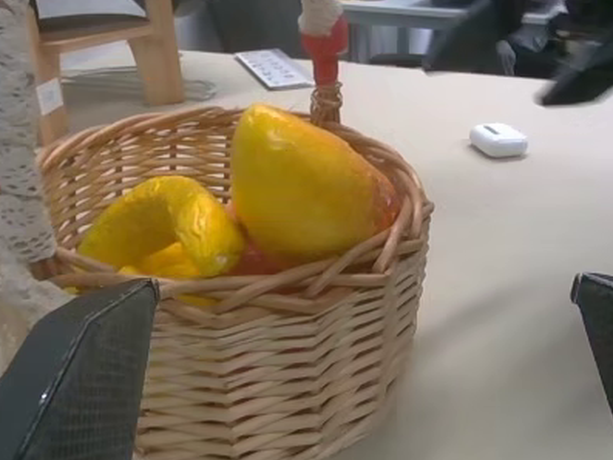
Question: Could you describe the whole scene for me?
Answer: A woven basket with shiny yellow and reddish fruit-like items stands on a light tabletop, with some lacy fabric at the left. Behind it are a wooden object, a flat white item that looks like a keyboard or remote, and a small white case. Dark gripper parts show at the left and right edges, and the background is a blurry room.

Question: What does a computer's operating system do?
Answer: It manages the computer's hardware and lets other programs run on it.

Question: What's the camera depth reading for the spot at pixel (260, 312)?
Answer: Roughly 0.194 m.

Question: The spot at pixel (502, 423) closer than the spot at pixel (488, 292)? Answer yes or no.
Answer: yes

Question: the depth at the spot at pixel (490, 169)?
Answer: Looks like 0.543 m.

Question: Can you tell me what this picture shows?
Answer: A wicker basket holding yellow, fruit-like objects sits on a pale table, with dark gripper fingers at the edges of the view.

Question: Tell me how far into the scene the point at (167, 221) sits, measured from the camera.
Answer: Its depth is about 0.253 m.

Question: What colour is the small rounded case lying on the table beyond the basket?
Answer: White

